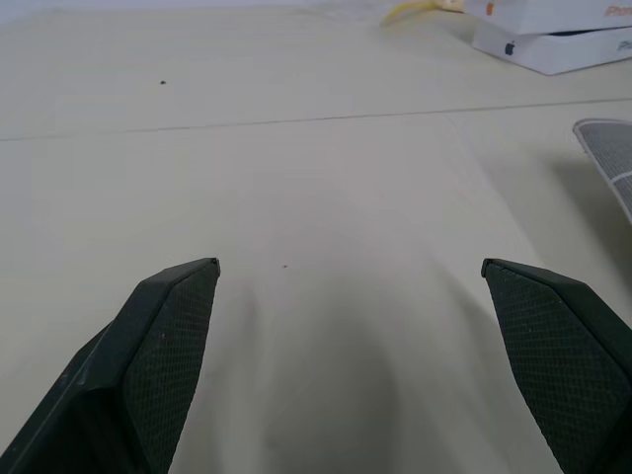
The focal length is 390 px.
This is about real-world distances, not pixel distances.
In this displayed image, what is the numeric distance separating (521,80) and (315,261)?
265mm

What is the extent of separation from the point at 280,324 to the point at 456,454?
0.061m

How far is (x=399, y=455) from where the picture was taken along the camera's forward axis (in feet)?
0.314

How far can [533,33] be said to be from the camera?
0.998 ft

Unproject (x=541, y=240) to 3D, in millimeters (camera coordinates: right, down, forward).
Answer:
(93, 0, 158)

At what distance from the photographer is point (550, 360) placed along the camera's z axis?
73 millimetres

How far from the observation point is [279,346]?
120mm

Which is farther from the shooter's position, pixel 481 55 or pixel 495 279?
pixel 481 55

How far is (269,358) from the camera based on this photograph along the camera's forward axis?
0.117 m

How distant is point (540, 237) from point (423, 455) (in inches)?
4.19

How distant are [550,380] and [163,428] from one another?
0.072m

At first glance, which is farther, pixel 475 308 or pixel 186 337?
pixel 475 308

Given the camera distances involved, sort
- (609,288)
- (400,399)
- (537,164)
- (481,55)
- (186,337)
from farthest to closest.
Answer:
(481,55) → (537,164) → (609,288) → (400,399) → (186,337)

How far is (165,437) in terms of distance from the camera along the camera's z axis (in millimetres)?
68

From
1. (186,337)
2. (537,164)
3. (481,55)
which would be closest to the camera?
(186,337)

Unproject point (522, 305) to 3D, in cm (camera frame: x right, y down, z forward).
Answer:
(4.5, 1.4, 8.3)

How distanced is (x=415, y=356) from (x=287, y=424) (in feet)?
0.139

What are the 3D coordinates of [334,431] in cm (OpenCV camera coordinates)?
(0.5, 5.0, 10.1)

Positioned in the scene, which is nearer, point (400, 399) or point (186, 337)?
point (186, 337)

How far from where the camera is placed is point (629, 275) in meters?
0.143

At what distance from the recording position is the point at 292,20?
1.556ft

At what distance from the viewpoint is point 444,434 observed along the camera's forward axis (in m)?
0.099

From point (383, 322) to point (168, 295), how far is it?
0.075 meters
